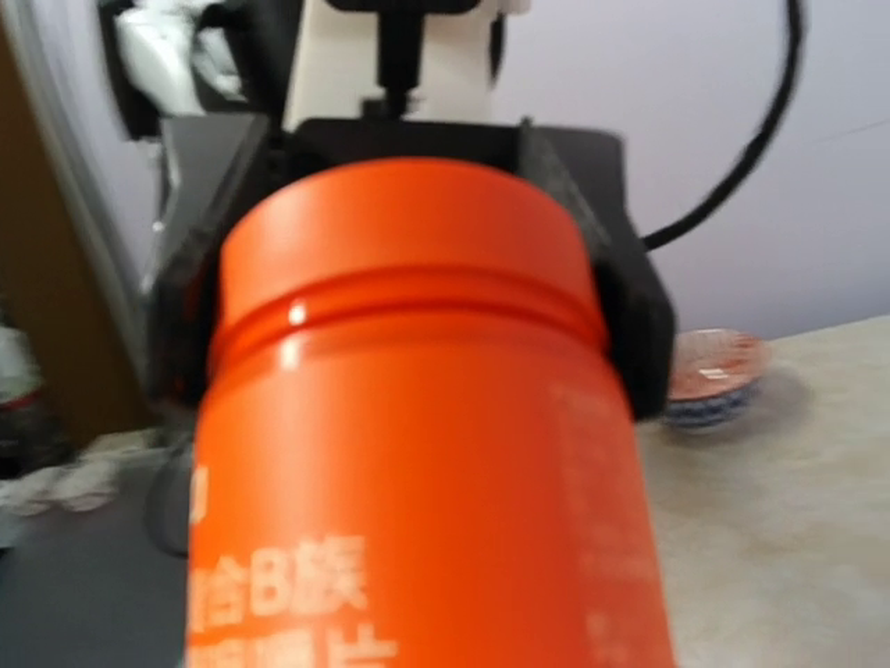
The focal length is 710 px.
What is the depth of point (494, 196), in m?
0.075
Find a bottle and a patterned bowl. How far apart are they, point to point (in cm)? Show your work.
Bottle: at (419, 494), depth ≈ 5.7 cm
Patterned bowl: at (718, 362), depth ≈ 57.2 cm
Difference in the image plane ≈ 23.7 cm
Depth difference = 57.2 − 5.7 = 51.5 cm
Straight-line distance = √(difference in the image plane² + depth difference²) = √(23.7² + 51.5²) = 56.7 cm
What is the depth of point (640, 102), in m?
0.631
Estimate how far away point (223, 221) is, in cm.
9.3
